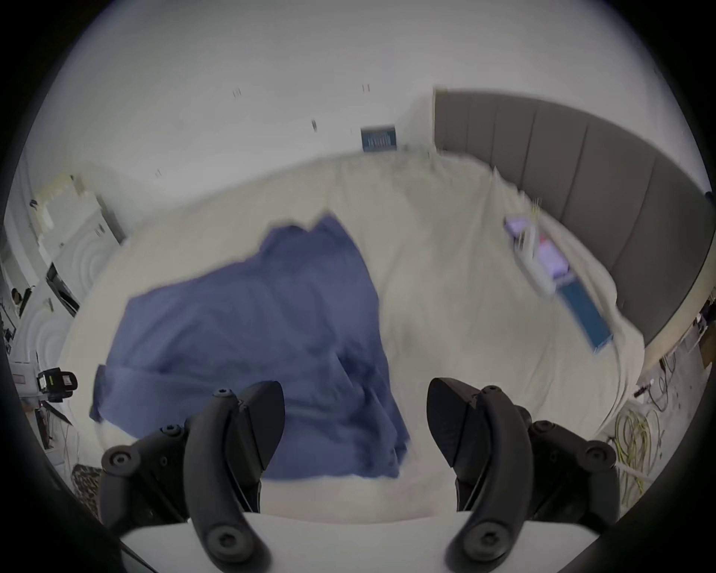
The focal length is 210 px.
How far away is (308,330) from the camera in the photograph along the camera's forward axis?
10.12 inches

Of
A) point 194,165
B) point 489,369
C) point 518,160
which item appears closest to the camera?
point 489,369

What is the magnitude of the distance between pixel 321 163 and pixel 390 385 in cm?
91.9

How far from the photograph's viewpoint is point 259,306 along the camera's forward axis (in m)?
0.289

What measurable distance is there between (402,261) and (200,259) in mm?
469

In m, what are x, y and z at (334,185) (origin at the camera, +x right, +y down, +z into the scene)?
(-0.073, -0.308, 0.592)

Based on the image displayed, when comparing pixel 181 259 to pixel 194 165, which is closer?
pixel 181 259

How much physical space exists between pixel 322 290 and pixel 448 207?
33.4cm

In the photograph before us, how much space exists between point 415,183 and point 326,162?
0.507 meters

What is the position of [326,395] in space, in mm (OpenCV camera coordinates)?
(-34, 115, 205)

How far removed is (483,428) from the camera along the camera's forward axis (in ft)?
0.161

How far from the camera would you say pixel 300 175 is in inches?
28.89

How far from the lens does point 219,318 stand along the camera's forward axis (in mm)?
283

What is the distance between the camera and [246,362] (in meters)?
0.236

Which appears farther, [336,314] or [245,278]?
[245,278]

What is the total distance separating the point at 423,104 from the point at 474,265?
40.12 inches

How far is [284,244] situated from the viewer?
38.6 cm

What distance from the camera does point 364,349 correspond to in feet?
0.795

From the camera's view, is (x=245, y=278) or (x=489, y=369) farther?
(x=245, y=278)

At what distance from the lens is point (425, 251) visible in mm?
343

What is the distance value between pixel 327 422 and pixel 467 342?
19.0 cm

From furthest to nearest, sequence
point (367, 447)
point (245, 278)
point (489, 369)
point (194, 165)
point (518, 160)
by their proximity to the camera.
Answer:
point (194, 165) → point (518, 160) → point (245, 278) → point (489, 369) → point (367, 447)

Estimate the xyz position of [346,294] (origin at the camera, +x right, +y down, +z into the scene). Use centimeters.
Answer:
(-1.6, 1.0, 29.9)
